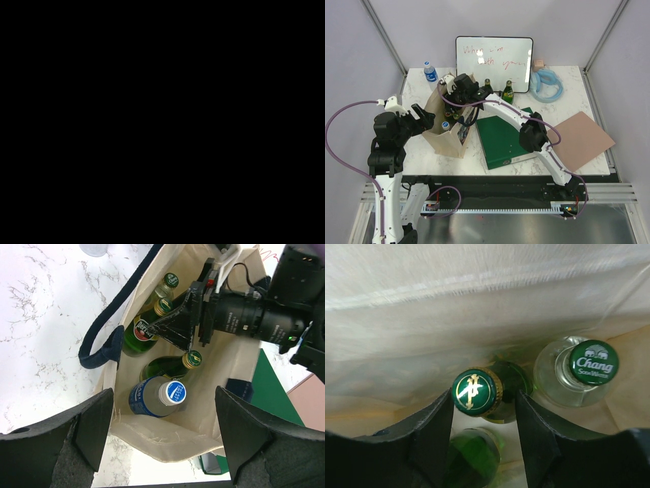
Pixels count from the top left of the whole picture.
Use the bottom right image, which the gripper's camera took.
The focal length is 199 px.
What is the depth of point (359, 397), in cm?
21.4
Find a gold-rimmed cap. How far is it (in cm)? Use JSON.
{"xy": [476, 392], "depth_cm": 10.5}
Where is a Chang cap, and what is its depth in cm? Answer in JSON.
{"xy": [593, 362], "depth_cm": 11.2}
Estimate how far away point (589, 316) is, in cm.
8.4
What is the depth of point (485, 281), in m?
0.062
